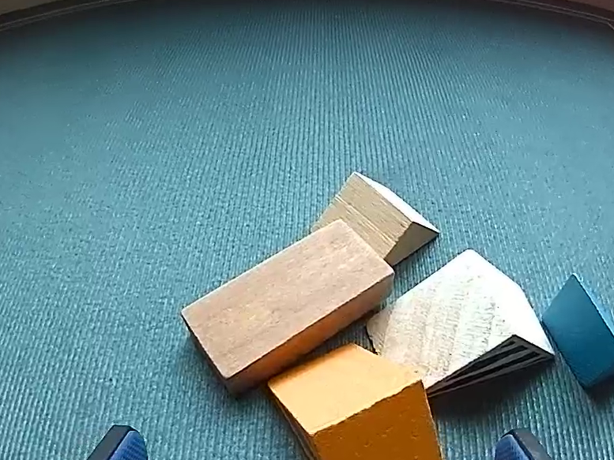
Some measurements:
The physical length of the tan block at [253, 327] comes to roughly 5.9 cm.
From the image, the width of the tan block at [253, 327] is estimated at 3.0 cm.
Relative to the camera, the orange block at [358, 412] sits at a depth of 10.6 cm.
